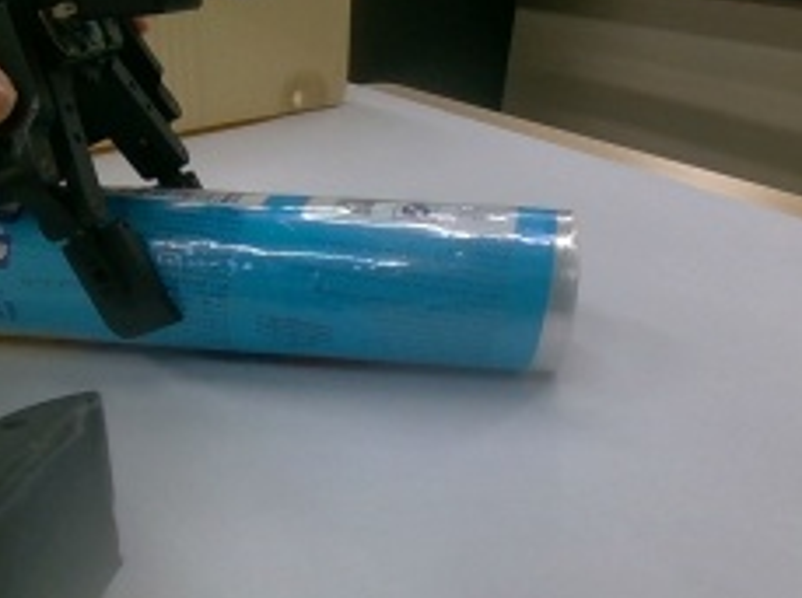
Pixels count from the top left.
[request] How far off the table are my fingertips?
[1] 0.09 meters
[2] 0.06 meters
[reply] [1]
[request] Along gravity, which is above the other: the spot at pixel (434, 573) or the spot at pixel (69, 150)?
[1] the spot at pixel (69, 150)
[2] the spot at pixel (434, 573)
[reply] [1]
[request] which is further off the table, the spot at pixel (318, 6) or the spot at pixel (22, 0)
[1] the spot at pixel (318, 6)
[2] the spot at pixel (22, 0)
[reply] [2]
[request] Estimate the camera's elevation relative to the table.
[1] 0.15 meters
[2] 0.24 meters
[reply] [1]
